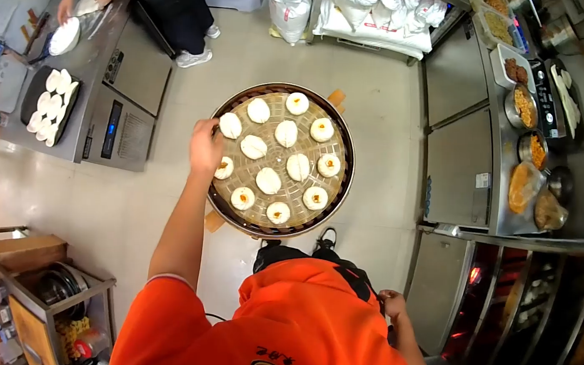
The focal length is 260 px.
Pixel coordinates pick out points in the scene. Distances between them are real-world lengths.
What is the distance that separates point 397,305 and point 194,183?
2.002 feet

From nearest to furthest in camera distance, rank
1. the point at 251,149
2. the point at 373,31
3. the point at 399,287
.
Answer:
the point at 251,149 < the point at 373,31 < the point at 399,287

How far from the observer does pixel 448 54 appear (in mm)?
1220

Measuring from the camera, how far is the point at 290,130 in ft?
2.230

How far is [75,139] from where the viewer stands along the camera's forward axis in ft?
2.292

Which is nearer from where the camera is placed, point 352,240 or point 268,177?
point 268,177

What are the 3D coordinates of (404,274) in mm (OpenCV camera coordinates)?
(754, 637, 1540)

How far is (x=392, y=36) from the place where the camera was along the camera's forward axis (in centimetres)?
124.2

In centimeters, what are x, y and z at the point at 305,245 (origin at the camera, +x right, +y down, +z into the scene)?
(7.7, 35.8, 144.0)

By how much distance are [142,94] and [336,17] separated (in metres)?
1.179

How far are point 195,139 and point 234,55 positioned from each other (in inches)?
49.45

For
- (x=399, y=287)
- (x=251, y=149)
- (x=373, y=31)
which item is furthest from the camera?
(x=399, y=287)

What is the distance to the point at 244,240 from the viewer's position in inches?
57.35

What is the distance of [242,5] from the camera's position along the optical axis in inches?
58.90

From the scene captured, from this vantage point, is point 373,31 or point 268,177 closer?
point 268,177

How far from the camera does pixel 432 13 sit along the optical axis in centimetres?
98.9

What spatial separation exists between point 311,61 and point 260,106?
107.7cm

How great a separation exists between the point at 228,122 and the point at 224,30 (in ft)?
4.267

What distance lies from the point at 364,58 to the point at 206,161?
58.62 inches

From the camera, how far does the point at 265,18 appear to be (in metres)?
1.568

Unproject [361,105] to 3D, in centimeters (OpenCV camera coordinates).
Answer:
(44.4, -48.1, 153.7)

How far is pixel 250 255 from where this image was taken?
148.6 centimetres

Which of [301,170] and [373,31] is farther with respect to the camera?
[373,31]
